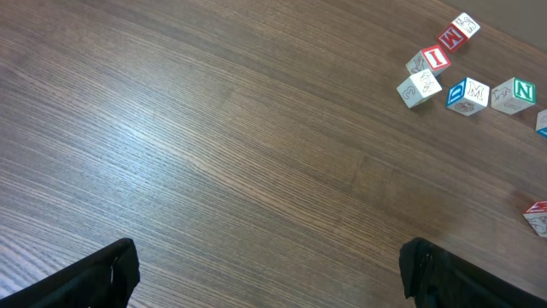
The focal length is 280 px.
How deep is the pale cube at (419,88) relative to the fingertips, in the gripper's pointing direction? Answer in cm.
24.6 cm.

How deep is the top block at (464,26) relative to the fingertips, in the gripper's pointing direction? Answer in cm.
32.1 cm.

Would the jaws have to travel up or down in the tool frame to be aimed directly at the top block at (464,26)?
Up.

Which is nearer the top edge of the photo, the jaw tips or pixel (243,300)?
The jaw tips.

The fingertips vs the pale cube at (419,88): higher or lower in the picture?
Lower.

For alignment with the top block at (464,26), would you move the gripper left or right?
Right.

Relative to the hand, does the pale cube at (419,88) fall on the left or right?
Right.

